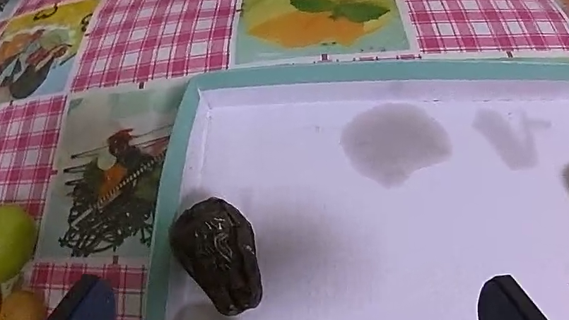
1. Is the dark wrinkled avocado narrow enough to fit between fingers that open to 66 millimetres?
Yep.
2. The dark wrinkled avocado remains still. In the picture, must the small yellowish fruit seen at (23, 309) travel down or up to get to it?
up
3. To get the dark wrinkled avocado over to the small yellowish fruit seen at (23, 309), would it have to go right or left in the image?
left
